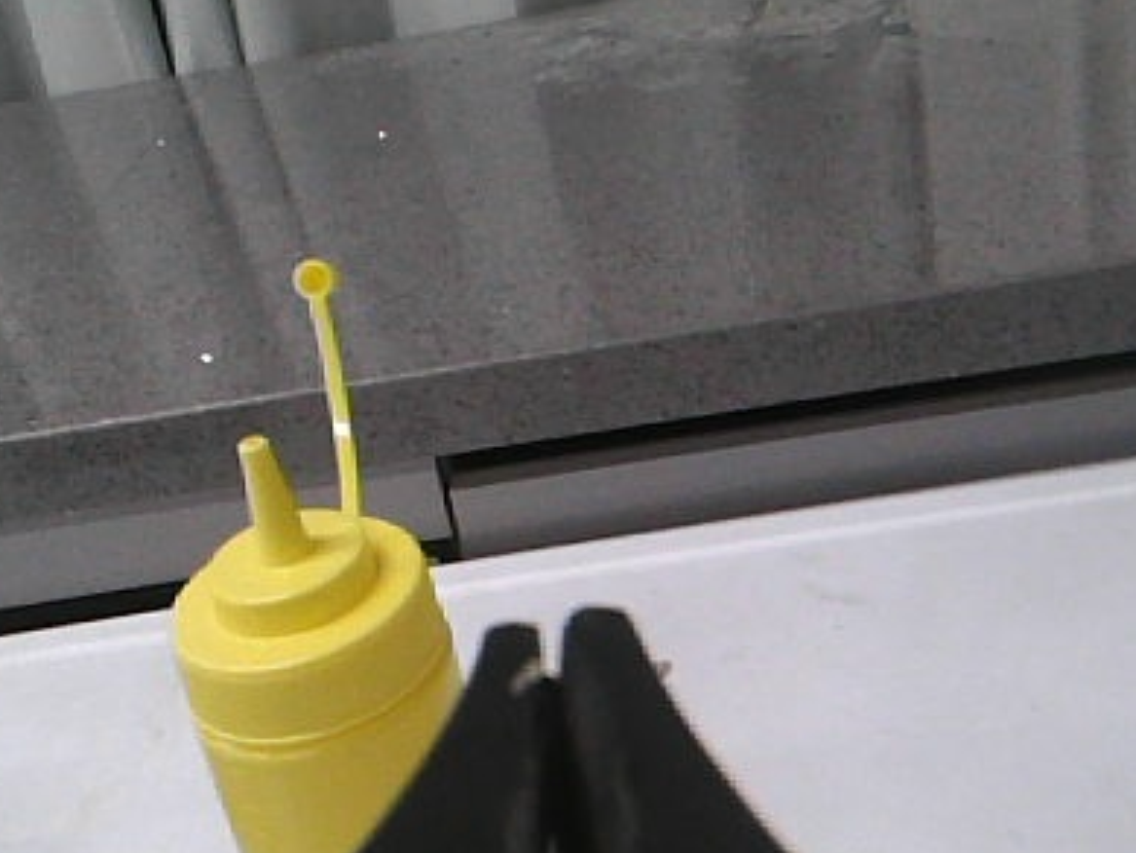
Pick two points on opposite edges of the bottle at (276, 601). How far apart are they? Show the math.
Real size ≈ 5.8 cm
Edges: (173, 635), (421, 555)
Apparent size = √((421 − 173)² + (635 − 555)²) = 261 px
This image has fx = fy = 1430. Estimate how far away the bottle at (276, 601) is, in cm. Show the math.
Distance from the camera = focal length × real size ÷ apparent size = 1430 × 5.8 ÷ 261 = 31.8 cm
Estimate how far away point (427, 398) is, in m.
0.585
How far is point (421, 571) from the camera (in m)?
0.337
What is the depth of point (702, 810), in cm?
8.4
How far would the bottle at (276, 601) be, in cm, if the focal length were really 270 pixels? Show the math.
Distance from the camera = focal length × real size ÷ apparent size = 270 × 5.8 ÷ 261 = 6.0 cm
